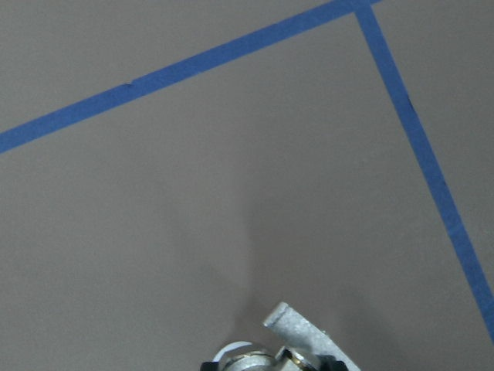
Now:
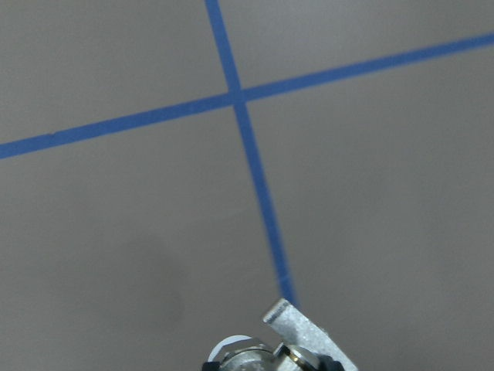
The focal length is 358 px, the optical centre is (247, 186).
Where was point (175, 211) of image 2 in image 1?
[301, 162]
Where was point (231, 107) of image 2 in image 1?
[352, 14]
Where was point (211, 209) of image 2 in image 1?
[346, 153]
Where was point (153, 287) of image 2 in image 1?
[288, 262]
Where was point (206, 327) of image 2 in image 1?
[362, 304]
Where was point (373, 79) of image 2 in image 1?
out of view
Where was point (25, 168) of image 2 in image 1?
[106, 133]
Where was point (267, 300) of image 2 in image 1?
[435, 261]
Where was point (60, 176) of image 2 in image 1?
[150, 137]
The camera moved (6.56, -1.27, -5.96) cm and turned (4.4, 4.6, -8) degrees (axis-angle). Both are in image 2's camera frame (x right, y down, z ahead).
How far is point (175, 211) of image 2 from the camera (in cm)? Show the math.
In image 1: (301, 162)
Lens distortion: small
With the camera's turn undone = (301, 162) rotated by (-4.4, -4.6, 8) degrees = (273, 195)
Parallax in x = 273 − 175 = 98 px
Pixels from centre = 273 − 247 = 26 px
Depth = (focal length × move right − pixels from centre × move ahead) ÷ parallax = (358 × 6.56 − 26 × (-5.96)) ÷ 98 = (2348.48 − (-154.96)) ÷ 98 = 2503.44 ÷ 98 = 25.5 cm
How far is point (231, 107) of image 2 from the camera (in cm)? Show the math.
In image 1: (352, 14)
Lens distortion: small
With the camera's turn undone = (352, 14) rotated by (-4.4, -4.6, 8) degrees = (338, 63)
Parallax in x = 338 − 231 = 107 px
Pixels from centre = 338 − 247 = 91 px
Depth = (focal length × move right − pixels from centre × move ahead) ÷ parallax = (358 × 6.56 − 91 × (-5.96)) ÷ 107 = (2348.48 − (-542.36)) ÷ 107 = 2890.84 ÷ 107 = 27.0 cm
